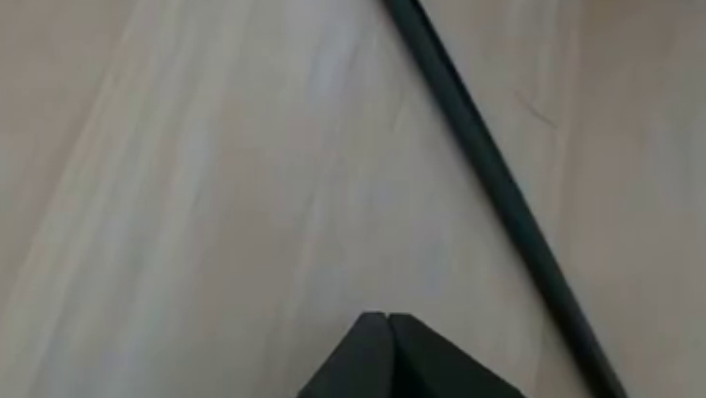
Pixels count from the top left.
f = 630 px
(1) What is the true 3D distance from pixel column 241, row 292 to pixel column 189, row 26, in millimeters? A rough figure will do.
Solution: Approximately 57 mm.
(2) Check if pixel column 125, row 354 is closer to camera than pixel column 520, row 65. Write 1 for yes and 0 for no.
Solution: 1
(3) Taking depth into account, what's the distance between pixel column 520, row 65 and pixel column 346, row 49, in millimeters? A rough figure will do.
Solution: Approximately 35 mm.
(4) Please tell me the depth of pixel column 633, row 20 as seen from the camera. Report lengths in millimeters. A rough figure will do.
Solution: Approximately 135 mm.
(5) What's the z-distance of pixel column 346, row 49 from the camera, in millimeters? A rough figure will do.
Solution: Approximately 129 mm.
(6) How far is pixel column 189, row 26 from me, looking through this camera, in millimeters? A rough figure will do.
Solution: Approximately 129 mm.
(7) Pixel column 241, row 292 is how far from the camera, in millimeters? A rough figure will do.
Solution: Approximately 110 mm.
(8) Compute the depth of pixel column 225, row 63 in camera coordinates. Report lengths in millimeters. A rough figure will do.
Solution: Approximately 126 mm.
